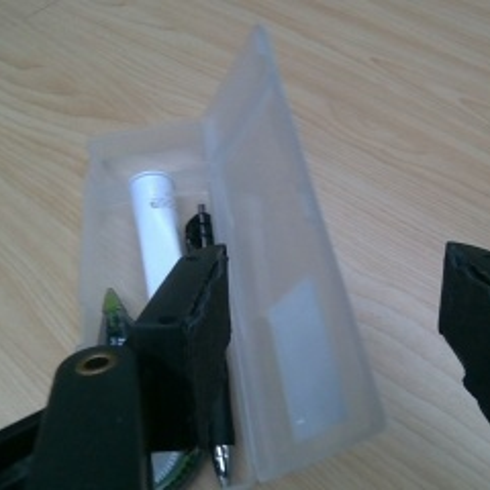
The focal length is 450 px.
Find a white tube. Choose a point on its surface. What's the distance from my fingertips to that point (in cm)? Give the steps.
Where the fingertips would meet: at (334, 270), depth ≈ 11.2 cm
White tube: at (152, 184), depth ≈ 24.3 cm
Ahead = object depth − fingertip depth = 24.3 − 11.2 = 13.1 cm
Right of the fingertips ≈ -9.0 cm
Down from the fingertips ≈ -3.9 cm
Distance = √(ahead² + right² + down²) = √(13.1² + (-9.0)² + (-3.9)²) = 16.4 cm
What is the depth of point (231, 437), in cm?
19.8
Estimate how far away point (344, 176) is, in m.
0.278
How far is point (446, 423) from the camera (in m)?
0.200
